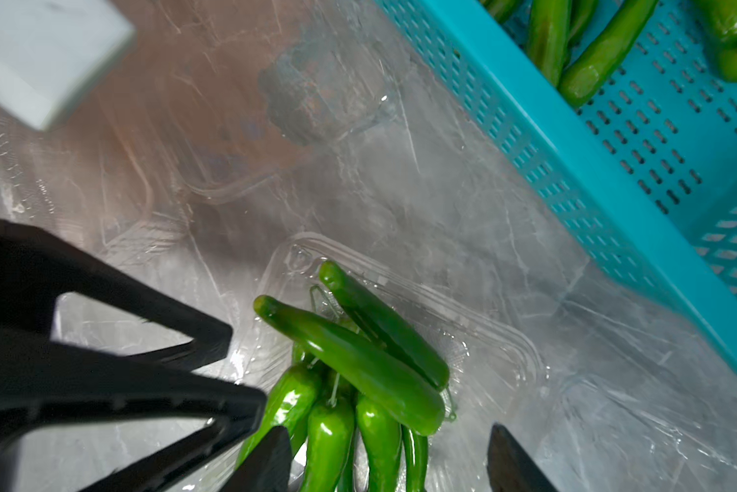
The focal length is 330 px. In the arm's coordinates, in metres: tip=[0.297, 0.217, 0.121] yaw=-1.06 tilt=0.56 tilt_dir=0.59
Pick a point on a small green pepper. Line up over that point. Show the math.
Small green pepper: pixel (382, 378)
Where the gripper would land: (394, 388)
Gap right in the image ≈ -0.006 m
Gap up in the image ≈ 0.004 m
Image right, in the arm's axes = (cos(yaw), sin(yaw)) = (cos(-1.06), sin(-1.06)) = (0.489, -0.872)
Image up, in the arm's axes = (-sin(yaw), cos(yaw)) = (0.872, 0.489)
Move = gap right × image right + gap up × image up = -0.006 × (0.489, -0.872) + 0.004 × (0.872, 0.489) = (0.001, 0.007) m
Goal = tip + move = (0.297, 0.217) + (0.001, 0.007) = (0.298, 0.224) m
Distance to move = √(0.001² + 0.007²) = 0.007 m
Lined up before moving (within 0.02 m)? 0.007 < 0.02, so yes
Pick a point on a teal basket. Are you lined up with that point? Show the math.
Teal basket: pixel (709, 191)
Where the gripper would land: (394, 388)
Gap right in the image ≈ 0.184 m
Gap up in the image ≈ 0.097 m
Image right, in the arm's axes = (cos(yaw), sin(yaw)) = (cos(-1.06), sin(-1.06)) = (0.489, -0.872)
Image up, in the arm's axes = (-sin(yaw), cos(yaw)) = (0.872, 0.489)
Move = gap right × image right + gap up × image up = 0.184 × (0.489, -0.872) + 0.097 × (0.872, 0.489) = (0.175, -0.113) m
Goal = tip + move = (0.297, 0.217) + (0.175, -0.113) = (0.472, 0.104) m
Distance to move = √(0.175² + (-0.113)²) = 0.208 m
Lined up (within 0.02 m)? 0.208 ≥ 0.02, so no
